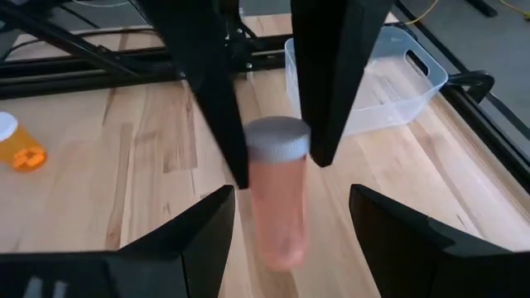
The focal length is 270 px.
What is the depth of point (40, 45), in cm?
46.4
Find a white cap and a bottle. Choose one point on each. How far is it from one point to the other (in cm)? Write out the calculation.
White cap: pixel (8, 120), depth ≈ 29.4 cm
Bottle: pixel (278, 136), depth ≈ 10.0 cm
Difference in the image plane ≈ 29.4 cm
Depth difference = 29.4 - 10.0 = 19.4 cm
Straight-line distance = √(difference in the image plane² + depth difference²) = √(29.4² + 19.4²) = 35.2 cm
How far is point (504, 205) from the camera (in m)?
0.321
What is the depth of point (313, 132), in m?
0.111
